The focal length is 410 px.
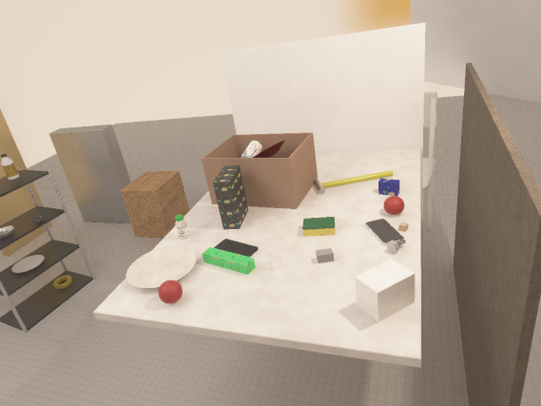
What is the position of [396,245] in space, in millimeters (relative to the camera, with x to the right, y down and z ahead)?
(386, 132, 1281)

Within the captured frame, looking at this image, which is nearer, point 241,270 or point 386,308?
point 386,308

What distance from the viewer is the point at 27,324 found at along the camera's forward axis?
2315 mm

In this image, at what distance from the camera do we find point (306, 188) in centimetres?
175.8

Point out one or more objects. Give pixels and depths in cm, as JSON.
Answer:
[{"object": "plate", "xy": [161, 266], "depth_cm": 141.1}, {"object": "box", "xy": [231, 197], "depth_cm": 151.8}, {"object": "block", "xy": [324, 255], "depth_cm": 129.4}]

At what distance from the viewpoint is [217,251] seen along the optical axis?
138.5cm

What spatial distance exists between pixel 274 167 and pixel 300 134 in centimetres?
29.4

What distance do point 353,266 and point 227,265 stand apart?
0.40m

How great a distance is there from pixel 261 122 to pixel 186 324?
4.397ft

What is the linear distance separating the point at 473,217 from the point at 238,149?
104.7 centimetres

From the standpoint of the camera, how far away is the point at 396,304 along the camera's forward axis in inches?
41.74

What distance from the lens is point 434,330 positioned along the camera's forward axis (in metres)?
1.90

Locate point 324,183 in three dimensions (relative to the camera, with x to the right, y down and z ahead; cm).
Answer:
(23.3, -8.6, 178.0)

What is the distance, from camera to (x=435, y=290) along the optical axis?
6.997 ft

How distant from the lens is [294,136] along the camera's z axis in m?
1.83

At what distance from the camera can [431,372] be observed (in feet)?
5.59

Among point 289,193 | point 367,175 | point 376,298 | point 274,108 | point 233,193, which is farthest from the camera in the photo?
point 274,108

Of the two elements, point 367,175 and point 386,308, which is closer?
point 386,308
